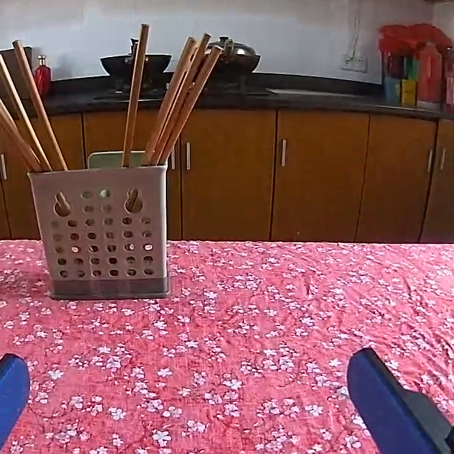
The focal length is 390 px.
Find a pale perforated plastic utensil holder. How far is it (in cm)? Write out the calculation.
Location: (105, 248)
Endpoints: (41, 236), (166, 231)
Span in the image = √((166 - 41)² + (236 - 231)²) = 125 px
Physical span ≈ 12.8 cm
Depth = focal length × physical span / span in the image = 390 × 12.8 / 125 = 39.9 cm
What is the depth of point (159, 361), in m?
0.317
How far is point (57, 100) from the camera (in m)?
1.560
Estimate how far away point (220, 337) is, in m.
0.349
